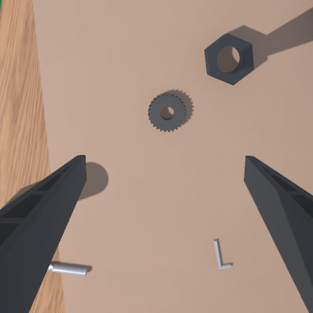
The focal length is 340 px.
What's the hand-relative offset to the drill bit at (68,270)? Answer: 10 centimetres left, 17 centimetres down and 14 centimetres forward, relative to the hand.
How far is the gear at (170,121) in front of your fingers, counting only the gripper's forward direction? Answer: About 14 centimetres along the axis.
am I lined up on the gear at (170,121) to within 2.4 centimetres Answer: Yes
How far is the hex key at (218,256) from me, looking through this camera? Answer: Looks like 35 centimetres.
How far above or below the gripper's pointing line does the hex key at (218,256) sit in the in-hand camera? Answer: Around 16 centimetres down, I think.
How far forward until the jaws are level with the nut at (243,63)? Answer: About 13 centimetres, forward only.
